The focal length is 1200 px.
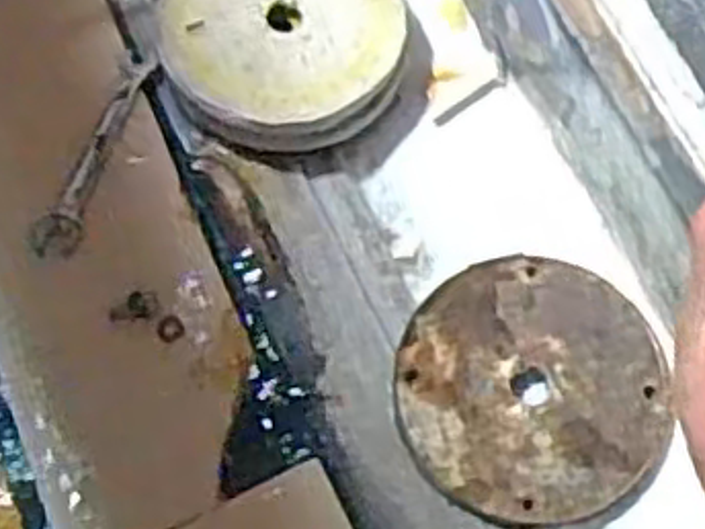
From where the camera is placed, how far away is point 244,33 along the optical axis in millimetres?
584

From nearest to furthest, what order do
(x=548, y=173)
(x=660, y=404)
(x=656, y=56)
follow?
(x=656, y=56), (x=660, y=404), (x=548, y=173)

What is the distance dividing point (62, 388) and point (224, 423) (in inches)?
3.05

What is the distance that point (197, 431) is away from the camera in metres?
0.55

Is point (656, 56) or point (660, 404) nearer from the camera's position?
point (656, 56)

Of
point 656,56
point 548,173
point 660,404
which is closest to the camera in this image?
point 656,56

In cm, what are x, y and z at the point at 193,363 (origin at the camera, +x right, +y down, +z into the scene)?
(-7.4, 4.6, 55.9)

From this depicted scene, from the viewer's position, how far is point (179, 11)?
0.59m

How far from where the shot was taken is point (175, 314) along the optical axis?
0.57 m

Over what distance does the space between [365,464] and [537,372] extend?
0.09 metres

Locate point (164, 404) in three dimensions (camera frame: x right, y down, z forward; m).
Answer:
(-0.086, 0.064, 0.551)

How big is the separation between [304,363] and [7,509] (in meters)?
0.15

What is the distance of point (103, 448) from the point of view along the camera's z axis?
54.4cm

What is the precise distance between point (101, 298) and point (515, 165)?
0.21 meters

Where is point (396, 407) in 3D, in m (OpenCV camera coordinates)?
(0.020, 0.064, 0.544)

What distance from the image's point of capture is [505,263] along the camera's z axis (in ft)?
1.86

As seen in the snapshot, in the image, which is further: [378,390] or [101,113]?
[101,113]

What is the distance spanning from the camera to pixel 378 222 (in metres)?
0.59

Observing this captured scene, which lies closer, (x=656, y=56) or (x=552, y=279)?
(x=656, y=56)

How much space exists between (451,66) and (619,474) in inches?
8.78

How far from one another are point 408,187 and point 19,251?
193mm

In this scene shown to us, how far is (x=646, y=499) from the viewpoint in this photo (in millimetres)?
536

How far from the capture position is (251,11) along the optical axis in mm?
587
